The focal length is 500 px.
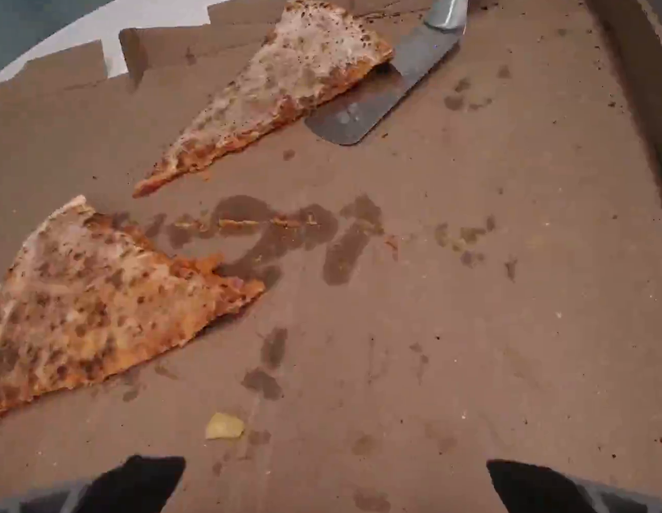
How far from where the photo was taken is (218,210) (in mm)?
343

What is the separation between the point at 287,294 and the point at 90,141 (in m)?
0.281

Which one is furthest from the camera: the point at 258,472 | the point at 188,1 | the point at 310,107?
the point at 188,1

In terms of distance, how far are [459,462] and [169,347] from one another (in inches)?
6.76

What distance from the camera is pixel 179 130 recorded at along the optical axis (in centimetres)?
41.4

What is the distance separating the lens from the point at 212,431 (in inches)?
9.66

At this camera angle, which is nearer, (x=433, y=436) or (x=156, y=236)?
(x=433, y=436)

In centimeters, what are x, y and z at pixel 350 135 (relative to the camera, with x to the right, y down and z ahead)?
(1.4, -8.4, 35.1)

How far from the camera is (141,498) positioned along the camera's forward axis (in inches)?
3.60

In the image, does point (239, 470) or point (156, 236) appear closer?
point (239, 470)

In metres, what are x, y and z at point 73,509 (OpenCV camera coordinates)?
(-0.043, 0.041, 0.074)

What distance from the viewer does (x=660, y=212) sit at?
0.827 ft

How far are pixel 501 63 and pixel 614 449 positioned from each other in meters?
0.272

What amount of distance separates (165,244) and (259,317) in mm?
101

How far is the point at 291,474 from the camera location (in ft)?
0.729

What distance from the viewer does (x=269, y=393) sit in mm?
251

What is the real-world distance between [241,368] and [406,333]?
91 millimetres

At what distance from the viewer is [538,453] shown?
19.9cm

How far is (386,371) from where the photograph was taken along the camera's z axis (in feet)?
0.793

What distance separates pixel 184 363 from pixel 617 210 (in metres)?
0.252

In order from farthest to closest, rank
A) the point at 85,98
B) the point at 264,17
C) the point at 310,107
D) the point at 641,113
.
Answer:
the point at 85,98, the point at 264,17, the point at 310,107, the point at 641,113

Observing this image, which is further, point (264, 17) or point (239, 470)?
point (264, 17)

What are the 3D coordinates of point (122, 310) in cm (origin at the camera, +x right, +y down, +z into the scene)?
(-12.7, 3.1, 29.7)
